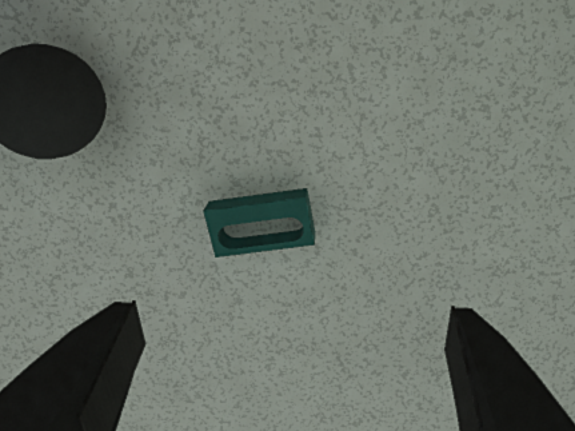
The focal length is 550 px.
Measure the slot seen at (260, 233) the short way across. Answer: 0.7 in.
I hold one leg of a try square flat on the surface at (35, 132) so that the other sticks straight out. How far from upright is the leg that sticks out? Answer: 24 deg.
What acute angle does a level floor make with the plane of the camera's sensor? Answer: 25 deg.
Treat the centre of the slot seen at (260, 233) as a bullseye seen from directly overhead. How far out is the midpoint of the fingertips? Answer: 3.9 in.
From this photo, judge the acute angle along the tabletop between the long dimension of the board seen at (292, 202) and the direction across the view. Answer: 11 deg.
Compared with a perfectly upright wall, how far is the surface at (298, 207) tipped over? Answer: 90 deg.
